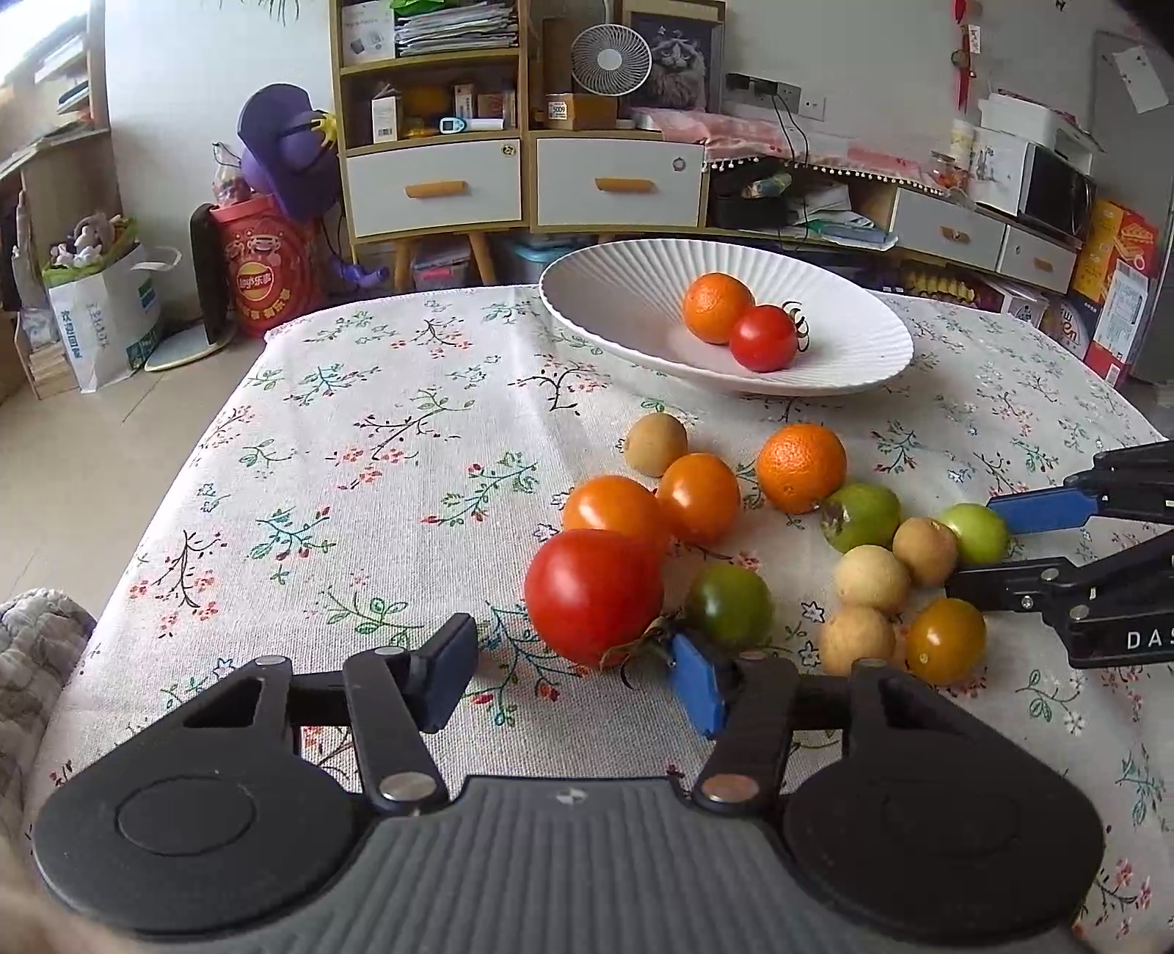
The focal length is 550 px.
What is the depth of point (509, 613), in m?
0.169
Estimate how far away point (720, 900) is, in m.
0.041
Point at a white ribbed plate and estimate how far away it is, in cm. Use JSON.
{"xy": [617, 293], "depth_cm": 30.8}
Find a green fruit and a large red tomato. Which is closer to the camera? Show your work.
Green fruit: at (862, 514), depth ≈ 17.6 cm
Large red tomato: at (593, 584), depth ≈ 13.6 cm
Comparison: 13.6 < 17.6
Closer to the camera: large red tomato
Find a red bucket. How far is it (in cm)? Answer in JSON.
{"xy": [266, 249], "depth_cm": 98.0}
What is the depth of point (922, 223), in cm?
106.3
